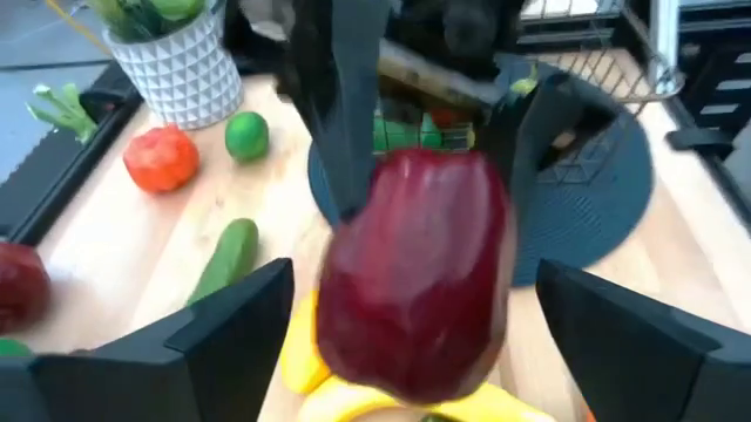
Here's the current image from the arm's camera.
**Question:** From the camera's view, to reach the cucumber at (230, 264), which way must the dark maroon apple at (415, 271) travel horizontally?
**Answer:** left

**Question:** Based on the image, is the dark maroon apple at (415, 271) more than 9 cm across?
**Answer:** no

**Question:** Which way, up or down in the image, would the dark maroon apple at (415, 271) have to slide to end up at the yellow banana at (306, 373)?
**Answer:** down

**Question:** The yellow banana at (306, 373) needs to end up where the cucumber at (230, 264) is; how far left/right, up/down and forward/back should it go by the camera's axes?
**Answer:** left: 8.1 cm, up: 6.6 cm, forward: 7.3 cm

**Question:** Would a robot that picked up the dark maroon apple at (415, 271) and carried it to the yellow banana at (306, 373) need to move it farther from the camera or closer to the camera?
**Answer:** farther

